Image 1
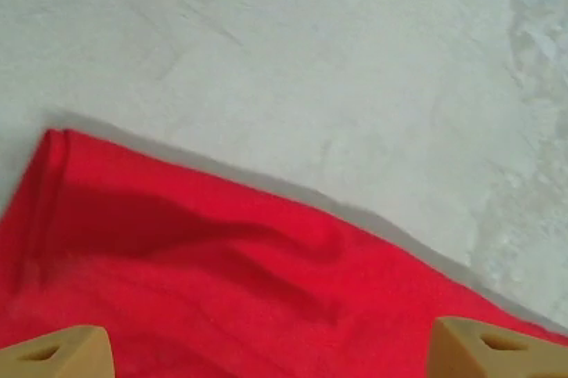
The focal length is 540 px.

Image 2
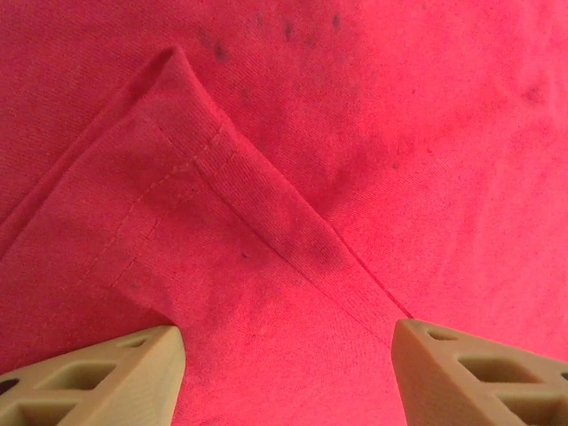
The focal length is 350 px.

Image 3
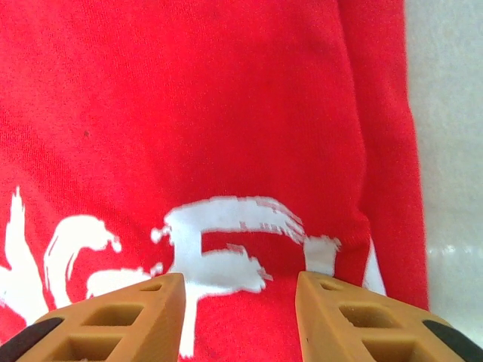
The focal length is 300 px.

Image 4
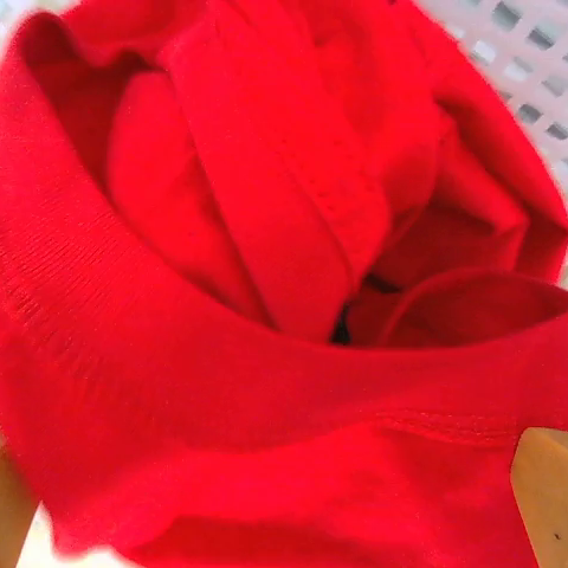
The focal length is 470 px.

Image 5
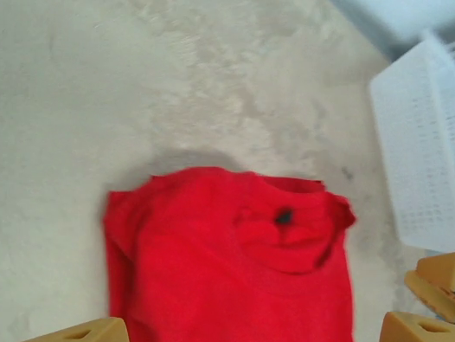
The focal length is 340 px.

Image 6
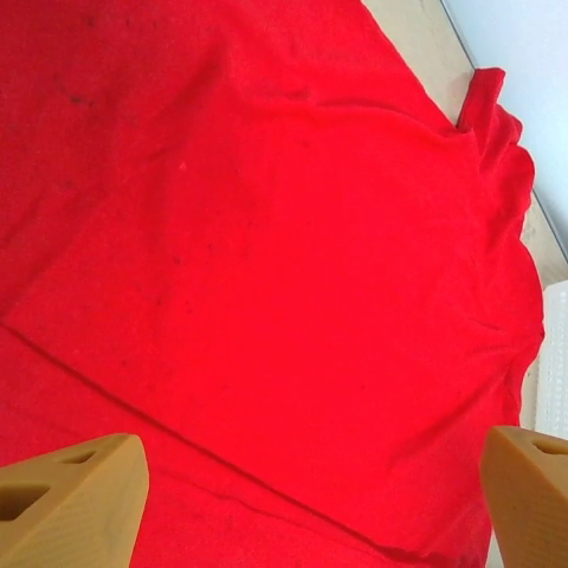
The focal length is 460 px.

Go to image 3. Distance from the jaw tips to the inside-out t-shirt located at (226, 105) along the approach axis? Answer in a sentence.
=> For the fingertips to be even with the inside-out t-shirt located at (226, 105), the arm must advance 0.016 m.
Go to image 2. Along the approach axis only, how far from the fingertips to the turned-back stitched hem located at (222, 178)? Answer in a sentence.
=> Measured along the approach axis, the fingertips are short of the turned-back stitched hem located at (222, 178) by 0.008 m.
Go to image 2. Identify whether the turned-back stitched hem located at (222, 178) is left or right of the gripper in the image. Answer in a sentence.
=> Compared with the jaws, the turned-back stitched hem located at (222, 178) is off to the left.
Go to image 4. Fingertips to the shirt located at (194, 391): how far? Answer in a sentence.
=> From the fingertips, the distance to the shirt located at (194, 391) comes to 0.025 m.
